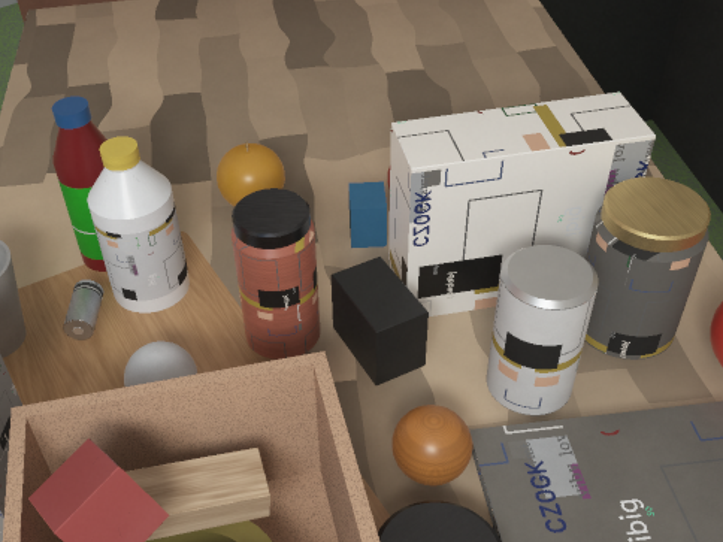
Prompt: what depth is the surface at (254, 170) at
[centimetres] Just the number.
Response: 82

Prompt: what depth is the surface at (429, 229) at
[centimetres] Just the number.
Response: 68

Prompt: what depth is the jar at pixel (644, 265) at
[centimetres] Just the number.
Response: 64

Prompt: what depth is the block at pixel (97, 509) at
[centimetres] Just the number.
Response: 45

